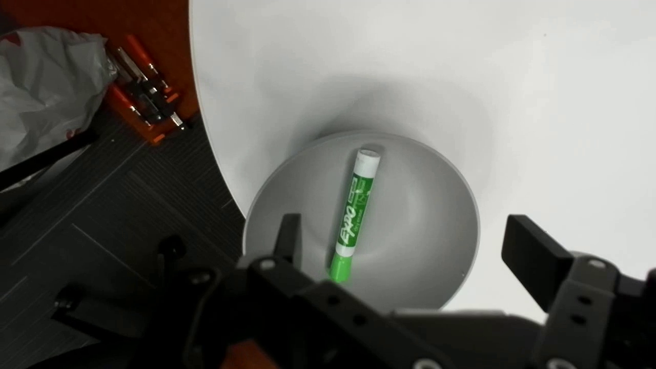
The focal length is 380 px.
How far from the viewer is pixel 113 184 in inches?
42.54

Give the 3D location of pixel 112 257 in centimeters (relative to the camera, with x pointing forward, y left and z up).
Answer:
(117.0, 67.8, -22.3)

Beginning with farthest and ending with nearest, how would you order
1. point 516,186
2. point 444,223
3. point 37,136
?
1. point 37,136
2. point 516,186
3. point 444,223

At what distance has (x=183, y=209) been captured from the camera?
112.9 cm

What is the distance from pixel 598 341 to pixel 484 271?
311mm

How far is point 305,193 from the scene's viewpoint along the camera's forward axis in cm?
30.8

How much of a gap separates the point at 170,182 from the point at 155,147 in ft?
0.36

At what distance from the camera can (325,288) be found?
3.78 inches

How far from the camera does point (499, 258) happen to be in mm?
363

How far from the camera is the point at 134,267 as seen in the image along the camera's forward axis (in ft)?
3.90

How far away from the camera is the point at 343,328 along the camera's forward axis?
82 millimetres

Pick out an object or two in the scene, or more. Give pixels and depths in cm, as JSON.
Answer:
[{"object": "green marker", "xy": [355, 210], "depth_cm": 30.1}, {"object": "grey bowl", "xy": [420, 205], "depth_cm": 31.6}]

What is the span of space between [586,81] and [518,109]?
0.186 ft

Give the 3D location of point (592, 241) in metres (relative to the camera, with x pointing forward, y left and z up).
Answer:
(0.363, -0.253, -0.054)

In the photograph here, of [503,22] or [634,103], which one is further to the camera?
[634,103]

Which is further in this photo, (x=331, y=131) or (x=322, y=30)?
(x=331, y=131)

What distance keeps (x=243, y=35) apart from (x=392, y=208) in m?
0.18

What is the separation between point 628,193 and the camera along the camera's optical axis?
346 millimetres
